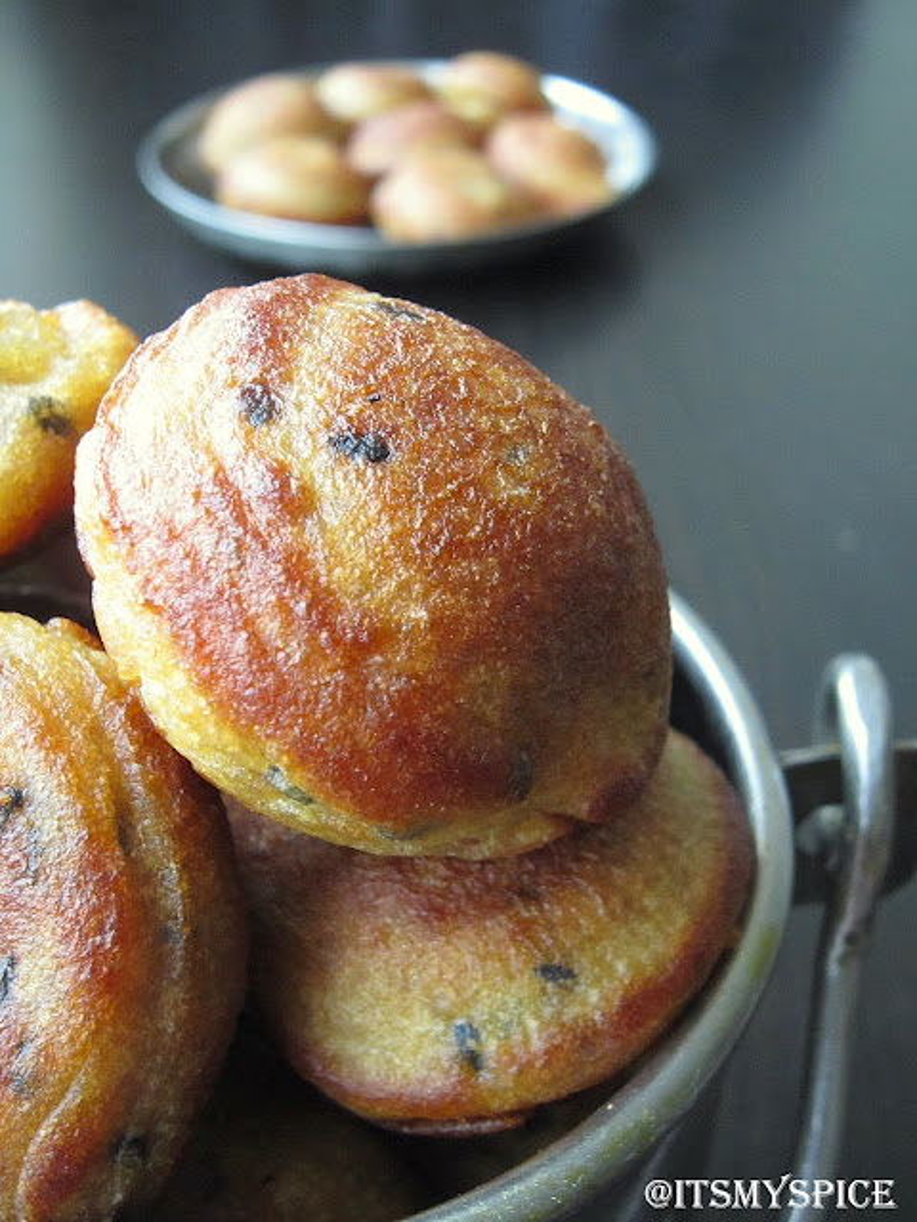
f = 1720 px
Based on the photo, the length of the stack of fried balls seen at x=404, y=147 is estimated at 14.2 centimetres.
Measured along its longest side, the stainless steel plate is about 16.2 centimetres.
